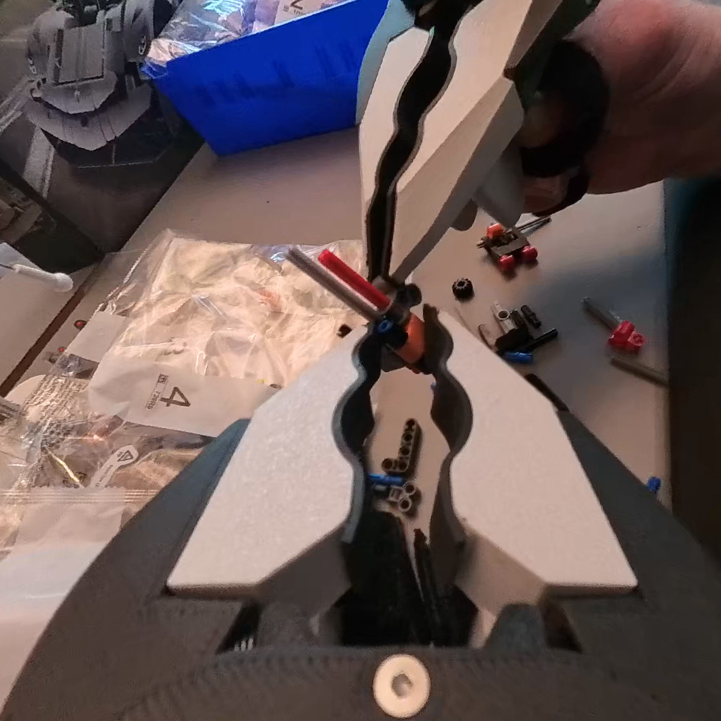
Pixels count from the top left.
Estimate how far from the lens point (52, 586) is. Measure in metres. ~0.187 m
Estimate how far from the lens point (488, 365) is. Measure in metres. ~0.107 m
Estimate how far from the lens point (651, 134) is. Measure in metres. ~0.190 m
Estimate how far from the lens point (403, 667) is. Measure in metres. ~0.050 m
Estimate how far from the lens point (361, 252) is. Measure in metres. ~0.320 m
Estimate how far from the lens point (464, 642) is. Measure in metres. ~0.178 m
